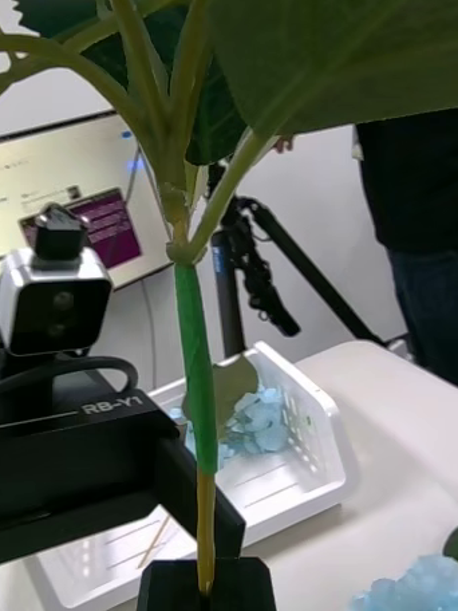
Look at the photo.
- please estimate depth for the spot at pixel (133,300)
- About 2.101 m
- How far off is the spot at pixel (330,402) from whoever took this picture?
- About 0.584 m
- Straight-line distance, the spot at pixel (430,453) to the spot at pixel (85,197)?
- About 1.556 m
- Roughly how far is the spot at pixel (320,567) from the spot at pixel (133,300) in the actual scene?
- About 1.671 m
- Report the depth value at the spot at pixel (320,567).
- About 0.525 m
